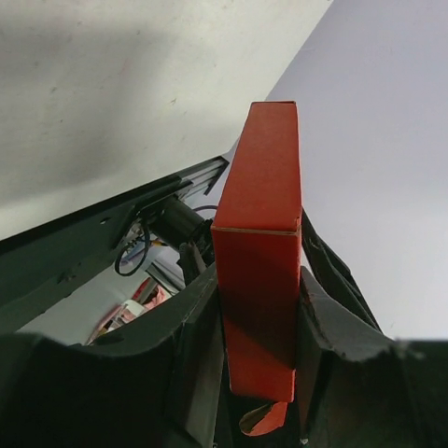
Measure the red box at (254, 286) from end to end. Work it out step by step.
Real size ≈ 12.8 cm
Endpoints: (252, 396), (259, 103)
Apparent size = √((259 - 252)² + (396 - 103)²) = 293 px
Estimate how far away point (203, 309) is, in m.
0.093
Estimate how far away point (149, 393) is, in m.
0.055
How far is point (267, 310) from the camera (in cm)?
11.5
